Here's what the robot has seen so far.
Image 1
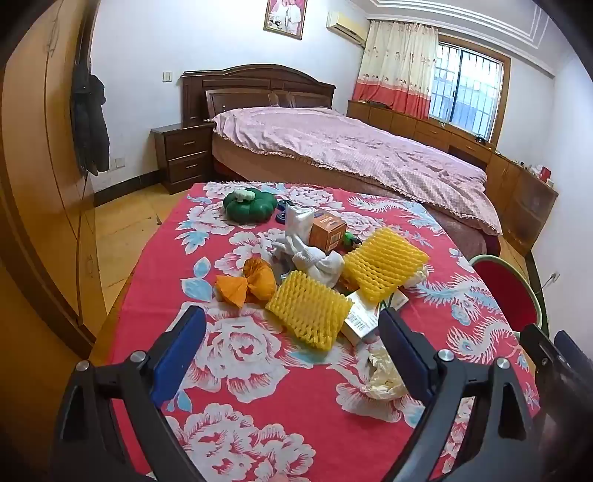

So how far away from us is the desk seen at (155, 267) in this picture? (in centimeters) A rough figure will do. 27 cm
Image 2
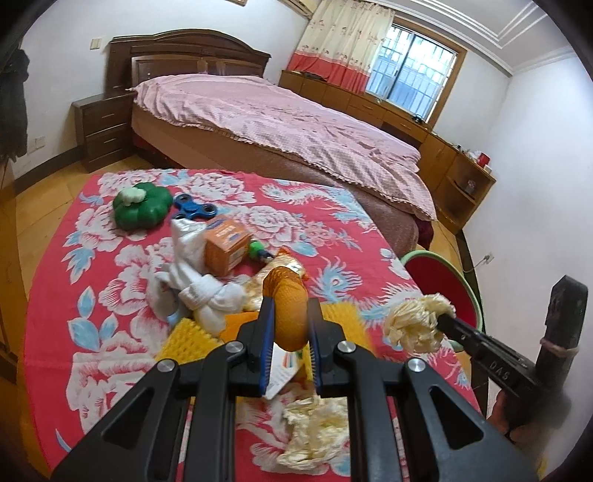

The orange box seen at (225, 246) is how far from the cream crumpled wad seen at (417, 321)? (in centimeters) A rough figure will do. 20 cm
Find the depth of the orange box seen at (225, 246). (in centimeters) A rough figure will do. 22 cm
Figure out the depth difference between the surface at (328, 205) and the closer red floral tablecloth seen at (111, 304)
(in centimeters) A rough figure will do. 26 cm
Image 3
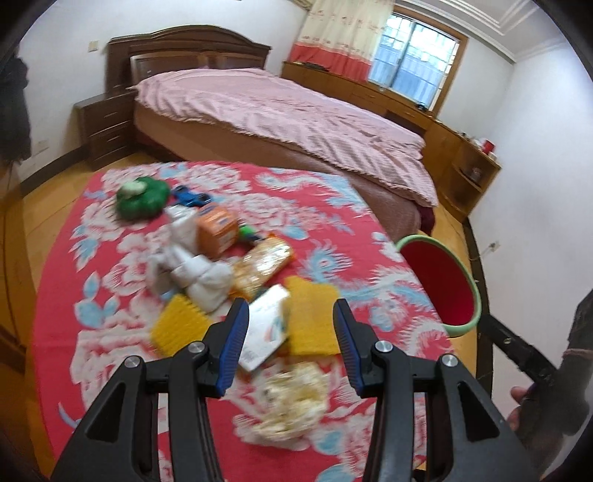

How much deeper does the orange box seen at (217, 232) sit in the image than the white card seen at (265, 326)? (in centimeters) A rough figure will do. 3 cm
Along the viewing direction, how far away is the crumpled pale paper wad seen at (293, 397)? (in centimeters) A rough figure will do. 15 cm
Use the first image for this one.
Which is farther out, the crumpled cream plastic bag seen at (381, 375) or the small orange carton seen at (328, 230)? The small orange carton
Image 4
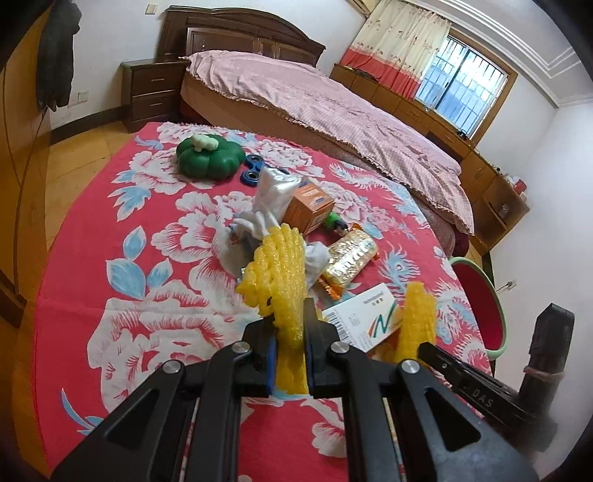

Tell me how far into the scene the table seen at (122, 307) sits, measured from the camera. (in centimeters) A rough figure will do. 14 cm
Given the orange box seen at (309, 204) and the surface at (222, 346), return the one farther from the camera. The orange box seen at (309, 204)
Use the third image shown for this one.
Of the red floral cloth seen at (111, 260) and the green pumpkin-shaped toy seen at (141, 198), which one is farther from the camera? The green pumpkin-shaped toy
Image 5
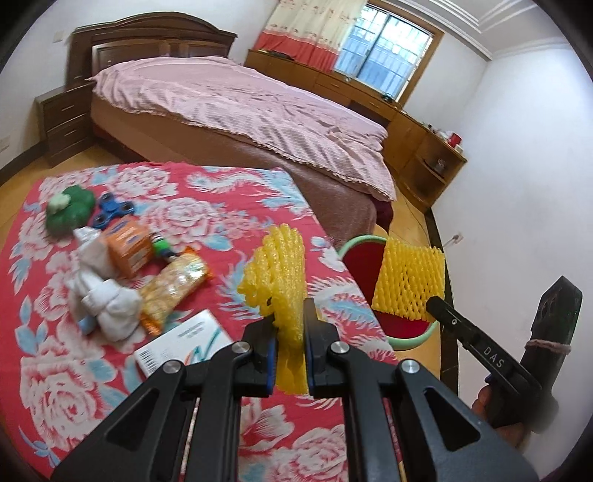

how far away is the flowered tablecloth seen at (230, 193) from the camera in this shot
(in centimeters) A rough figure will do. 37 cm
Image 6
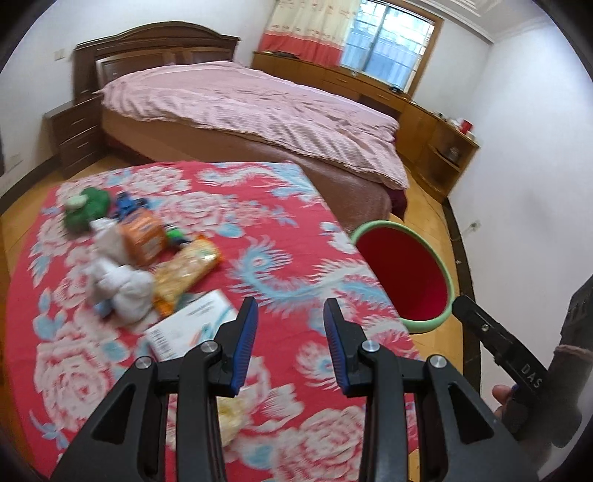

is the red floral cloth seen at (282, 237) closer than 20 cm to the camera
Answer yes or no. No
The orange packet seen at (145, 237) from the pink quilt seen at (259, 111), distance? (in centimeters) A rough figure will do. 87 cm
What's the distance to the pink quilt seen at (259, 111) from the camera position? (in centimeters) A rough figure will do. 86 cm
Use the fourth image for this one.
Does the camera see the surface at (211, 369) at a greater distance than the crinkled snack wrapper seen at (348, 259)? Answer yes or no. No
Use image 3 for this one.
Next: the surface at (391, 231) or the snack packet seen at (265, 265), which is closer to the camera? The snack packet seen at (265, 265)
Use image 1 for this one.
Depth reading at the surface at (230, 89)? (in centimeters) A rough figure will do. 169 cm
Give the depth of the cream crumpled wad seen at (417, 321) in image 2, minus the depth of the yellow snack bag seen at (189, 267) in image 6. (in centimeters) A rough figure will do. -4 cm
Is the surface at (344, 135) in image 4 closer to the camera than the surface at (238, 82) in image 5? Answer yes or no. Yes
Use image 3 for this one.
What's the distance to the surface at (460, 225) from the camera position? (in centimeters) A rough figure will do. 198 cm
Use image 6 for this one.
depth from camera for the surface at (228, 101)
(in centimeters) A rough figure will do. 93 cm
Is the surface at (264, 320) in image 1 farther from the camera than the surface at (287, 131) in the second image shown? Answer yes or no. No
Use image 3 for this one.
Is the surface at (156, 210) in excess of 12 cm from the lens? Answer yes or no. Yes
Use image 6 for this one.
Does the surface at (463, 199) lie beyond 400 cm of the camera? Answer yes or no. No
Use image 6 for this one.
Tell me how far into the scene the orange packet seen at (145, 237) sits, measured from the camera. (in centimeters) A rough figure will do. 21 cm
